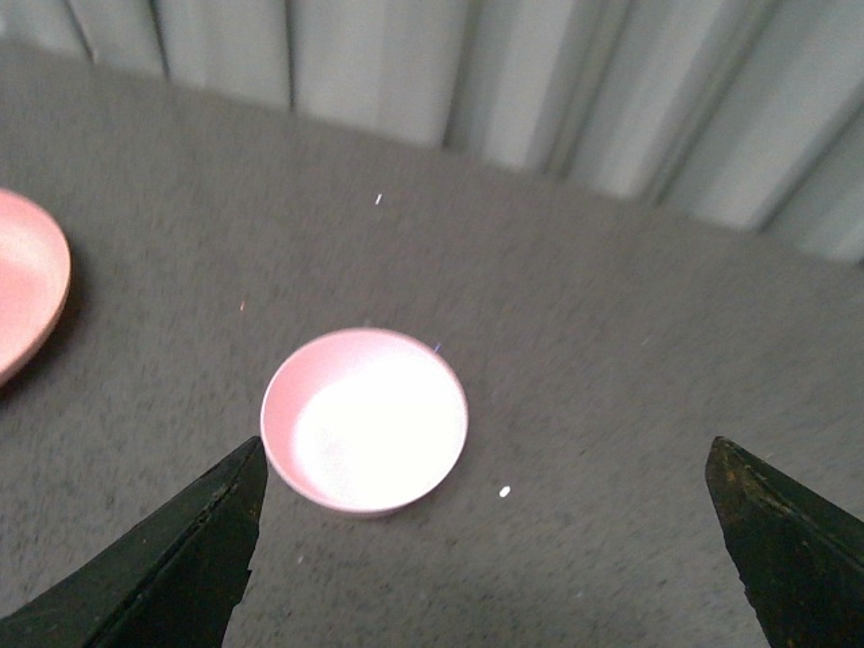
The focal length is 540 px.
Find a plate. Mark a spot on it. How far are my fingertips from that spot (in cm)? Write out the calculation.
Where the fingertips would meet: pixel (475, 451), depth ≈ 10.0 cm
Plate: pixel (365, 411), depth ≈ 37.4 cm
Ahead = object depth − fingertip depth = 37.4 − 10.0 = 27.4 cm
Right of the fingertips ≈ -5.5 cm
Down from the fingertips ≈ 3.3 cm
Total distance = √(ahead² + right² + down²) = √(27.4² + (-5.5)² + 3.3²) = 28.1 cm
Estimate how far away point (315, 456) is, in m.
0.34
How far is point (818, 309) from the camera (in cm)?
52.2
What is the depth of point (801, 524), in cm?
7.7
